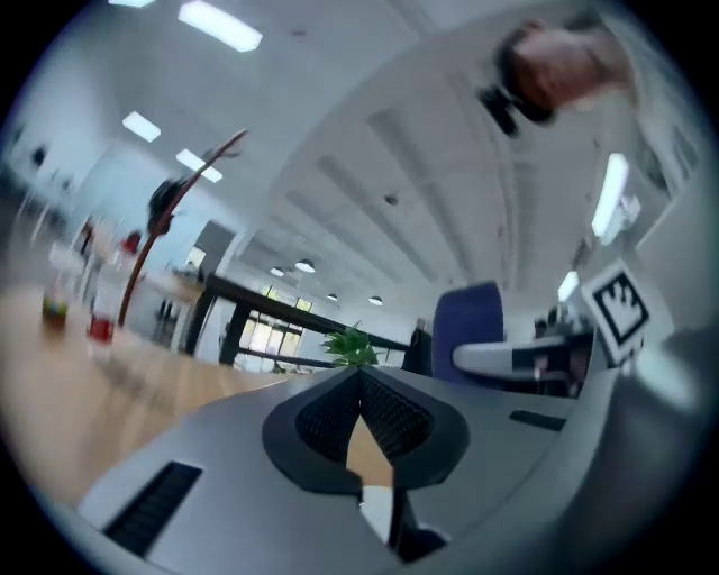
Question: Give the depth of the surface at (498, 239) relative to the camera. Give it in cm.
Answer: approximately 280.4 centimeters

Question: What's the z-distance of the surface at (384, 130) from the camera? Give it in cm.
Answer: approximately 186.1 centimeters

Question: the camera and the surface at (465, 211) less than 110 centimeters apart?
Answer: no

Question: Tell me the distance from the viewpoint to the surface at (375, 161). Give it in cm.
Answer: approximately 238.2 centimeters

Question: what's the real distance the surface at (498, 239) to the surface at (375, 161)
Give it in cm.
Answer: approximately 279.7 centimeters

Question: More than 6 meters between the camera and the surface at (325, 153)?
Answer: no

